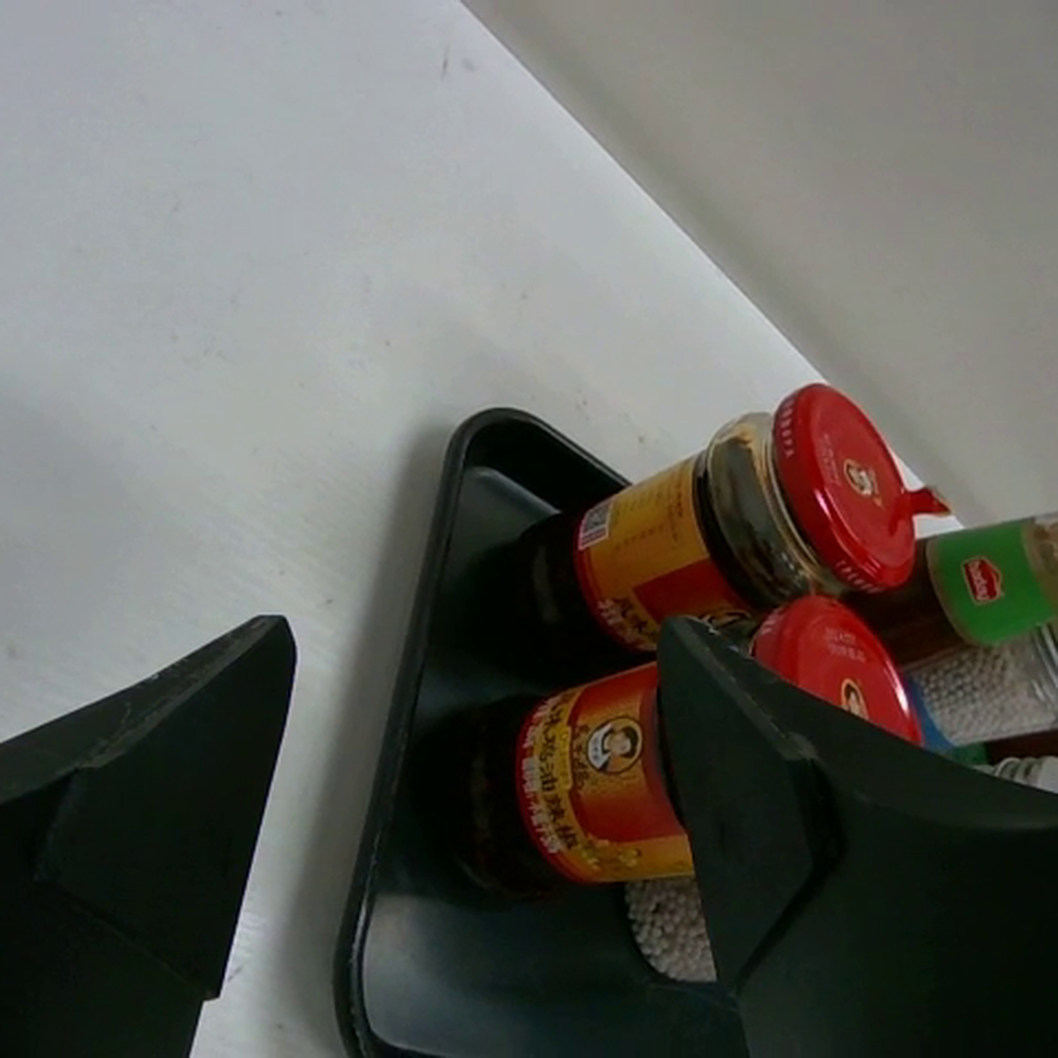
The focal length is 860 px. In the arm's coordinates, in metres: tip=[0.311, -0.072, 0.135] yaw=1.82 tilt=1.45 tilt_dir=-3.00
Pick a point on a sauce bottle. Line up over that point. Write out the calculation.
Sauce bottle: pixel (984, 585)
Where the gripper would land: (176, 776)
Gap right in the image ≈ 0.198 m
Gap up in the image ≈ 0.067 m
Image right, in the arm's axes = (cos(yaw), sin(yaw)) = (cos(1.82), sin(1.82)) = (-0.247, 0.969)
Image up, in the arm's axes = (-sin(yaw), cos(yaw)) = (-0.969, -0.247)
Move = gap right × image right + gap up × image up = 0.198 × (-0.247, 0.969) + 0.067 × (-0.969, -0.247) = (-0.114, 0.175) m
Target = tip + move = (0.311, -0.072) + (-0.114, 0.175) = (0.197, 0.103) m
Length of the move = √((-0.114)² + 0.175²) = 0.209 m
Lined up before moving (within 0.02 m)? 0.209 ≥ 0.02, so no
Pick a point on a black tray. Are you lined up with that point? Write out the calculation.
Black tray: pixel (450, 970)
Where the gripper would land: (176, 776)
Gap right in the image ≈ 0.095 m
Gap up in the image ≈ -0.043 m
Image right, in the arm's axes = (cos(yaw), sin(yaw)) = (cos(1.82), sin(1.82)) = (-0.247, 0.969)
Image up, in the arm's axes = (-sin(yaw), cos(yaw)) = (-0.969, -0.247)
Move = gap right × image right + gap up × image up = 0.095 × (-0.247, 0.969) + (-0.043) × (-0.969, -0.247) = (0.018, 0.103) m
Target = tip + move = (0.311, -0.072) + (0.018, 0.103) = (0.329, 0.031) m
Length of the move = √(0.018² + 0.103²) = 0.105 m
Lined up (within 0.02 m)? 0.105 ≥ 0.02, so no
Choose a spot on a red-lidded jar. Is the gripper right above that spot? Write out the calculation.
Red-lidded jar: pixel (796, 505)
Where the gripper would land: (176, 776)
Gap right in the image ≈ 0.109 m
Gap up in the image ≈ 0.068 m
Image right, in the arm's axes = (cos(yaw), sin(yaw)) = (cos(1.82), sin(1.82)) = (-0.247, 0.969)
Image up, in the arm's axes = (-sin(yaw), cos(yaw)) = (-0.969, -0.247)
Move = gap right × image right + gap up × image up = 0.109 × (-0.247, 0.969) + 0.068 × (-0.969, -0.247) = (-0.093, 0.089) m
Target = tip + move = (0.311, -0.072) + (-0.093, 0.089) = (0.218, 0.017) m
Length of the move = √((-0.093)² + 0.089²) = 0.129 m
Lined up (within 0.02 m)? 0.129 ≥ 0.02, so no
